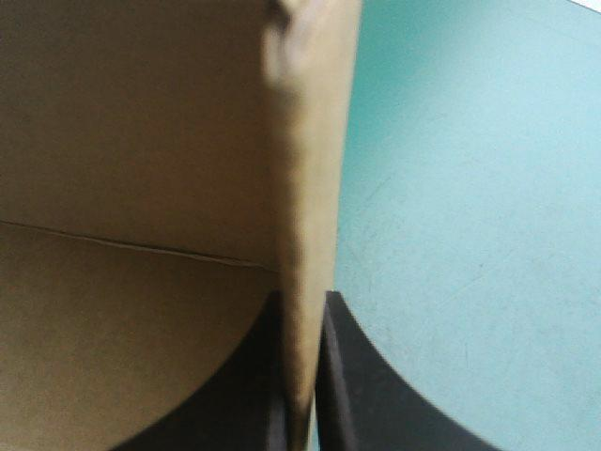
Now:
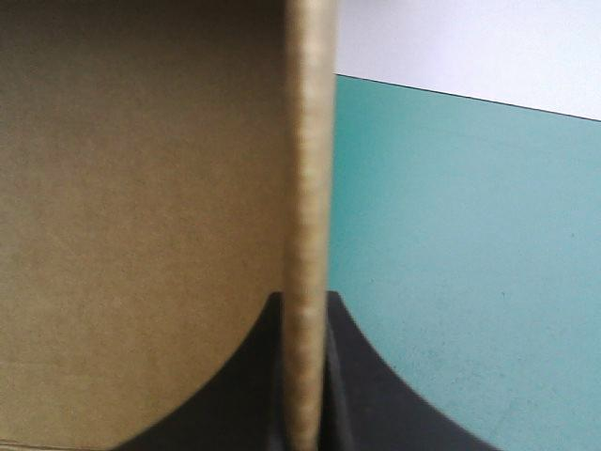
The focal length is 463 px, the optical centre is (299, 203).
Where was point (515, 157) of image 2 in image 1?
out of view
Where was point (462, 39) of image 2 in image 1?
out of view
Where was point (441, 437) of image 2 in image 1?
on the gripper
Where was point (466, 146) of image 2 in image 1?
[593, 54]
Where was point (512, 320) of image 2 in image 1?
out of view
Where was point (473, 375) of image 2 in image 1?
[583, 299]
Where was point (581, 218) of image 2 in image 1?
out of view
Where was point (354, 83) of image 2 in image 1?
out of view
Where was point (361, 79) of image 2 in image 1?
out of view
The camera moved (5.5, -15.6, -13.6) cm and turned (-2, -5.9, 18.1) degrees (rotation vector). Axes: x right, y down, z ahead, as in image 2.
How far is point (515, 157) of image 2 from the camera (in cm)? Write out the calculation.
Match in image 1: out of view, so can't triangulate
Estimated depth: about 48.7 cm
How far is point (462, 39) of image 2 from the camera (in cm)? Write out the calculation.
Match in image 1: out of view, so can't triangulate
Estimated depth: about 56.1 cm
